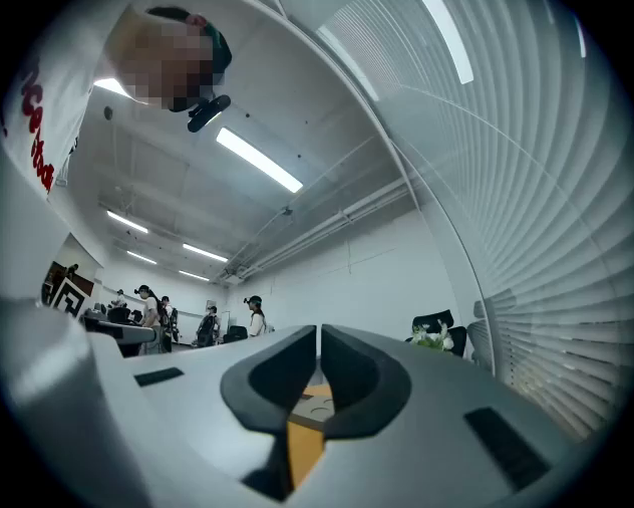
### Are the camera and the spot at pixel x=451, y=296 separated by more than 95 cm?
yes

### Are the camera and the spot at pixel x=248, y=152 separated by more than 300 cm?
no

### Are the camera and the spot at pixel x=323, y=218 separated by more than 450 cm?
no

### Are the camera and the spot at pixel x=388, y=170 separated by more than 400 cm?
no

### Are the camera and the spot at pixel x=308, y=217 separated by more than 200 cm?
yes

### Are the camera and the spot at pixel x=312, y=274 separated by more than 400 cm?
no

